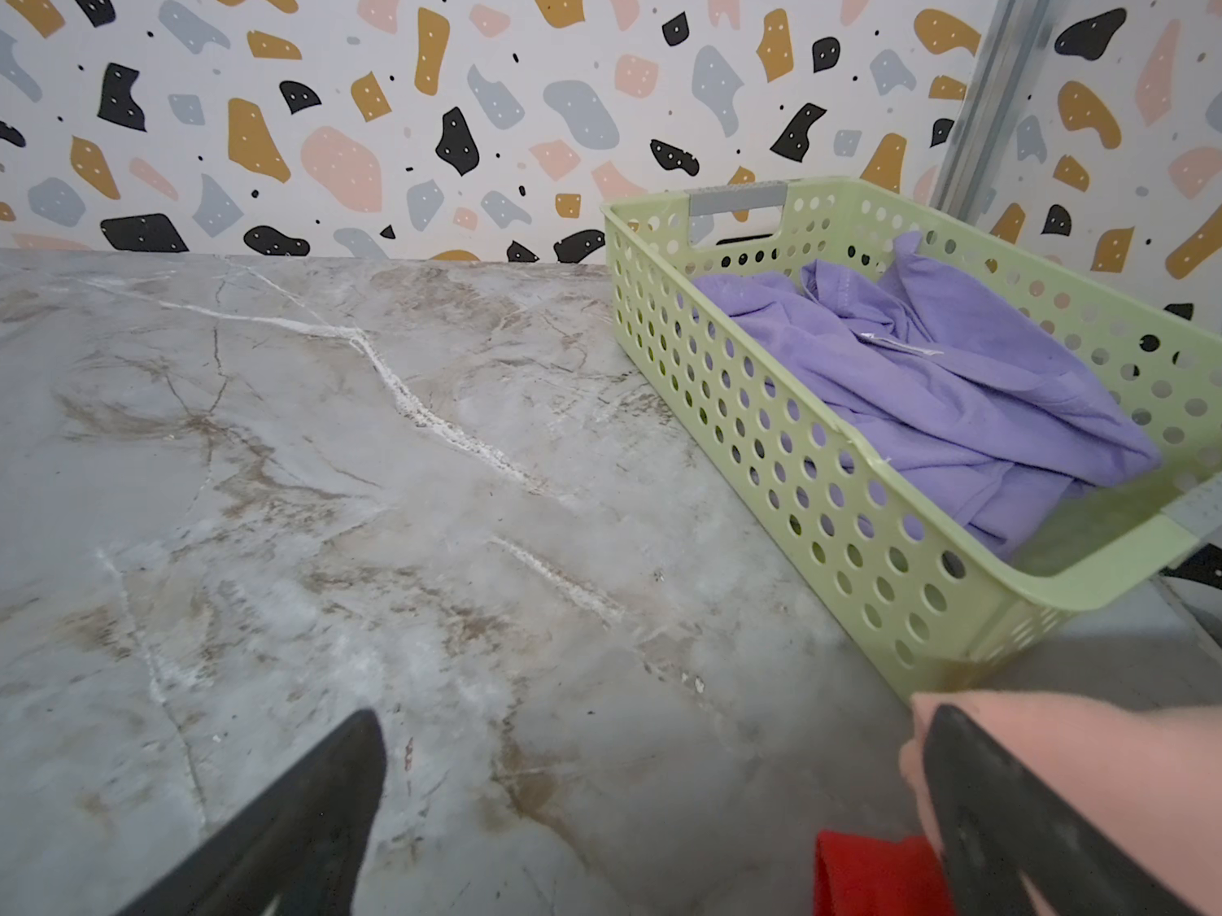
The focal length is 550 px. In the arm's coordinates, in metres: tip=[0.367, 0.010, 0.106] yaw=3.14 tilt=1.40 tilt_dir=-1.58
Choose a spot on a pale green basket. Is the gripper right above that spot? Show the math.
Pale green basket: at (816, 480)
Where the gripper would land: (629, 913)
Gap right in the picture ≈ 0.064 m
Gap up in the picture ≈ 0.106 m
Picture right, in the arm's axes = (cos(yaw), sin(yaw)) = (cos(3.14), sin(3.14)) = (-1.000, 0.002)
Picture up, in the arm's axes = (-sin(yaw), cos(yaw)) = (-0.002, -1.000)
Move = gap right * picture right + gap up * picture up = 0.064 * (-1.000, 0.002) + 0.106 * (-0.002, -1.000) = (-0.064, -0.106) m
Goal = tip + move = (0.367, 0.010) + (-0.064, -0.106) = (0.303, -0.096) m
Distance to move = sqrt((-0.064)^2 + (-0.106)^2) = 0.124 m
Lined up (within 0.02 m)? 0.124 >= 0.02, so no
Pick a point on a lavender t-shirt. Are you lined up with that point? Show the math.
Lavender t-shirt: at (927, 380)
Where the gripper would land: (629, 913)
Gap right in the picture ≈ 0.149 m
Gap up in the picture ≈ 0.197 m
Picture right, in the arm's axes = (cos(yaw), sin(yaw)) = (cos(3.14), sin(3.14)) = (-1.000, 0.002)
Picture up, in the arm's axes = (-sin(yaw), cos(yaw)) = (-0.002, -1.000)
Move = gap right * picture right + gap up * picture up = 0.149 * (-1.000, 0.002) + 0.197 * (-0.002, -1.000) = (-0.149, -0.197) m
Goal = tip + move = (0.367, 0.010) + (-0.149, -0.197) = (0.218, -0.187) m
Distance to move = sqrt((-0.149)^2 + (-0.197)^2) = 0.247 m
Lined up (within 0.02 m)? 0.247 >= 0.02, so no
